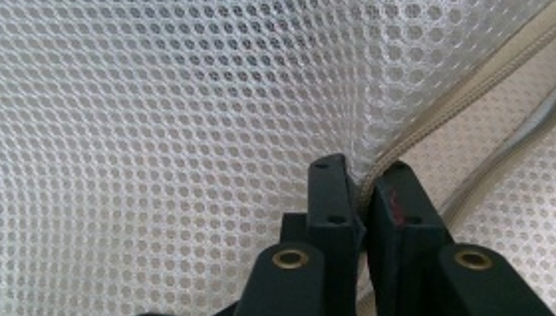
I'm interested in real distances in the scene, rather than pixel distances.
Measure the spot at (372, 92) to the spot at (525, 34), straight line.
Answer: 36 mm.
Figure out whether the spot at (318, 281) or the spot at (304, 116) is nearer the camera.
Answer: The spot at (318, 281).
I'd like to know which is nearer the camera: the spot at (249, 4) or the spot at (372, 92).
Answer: The spot at (372, 92).
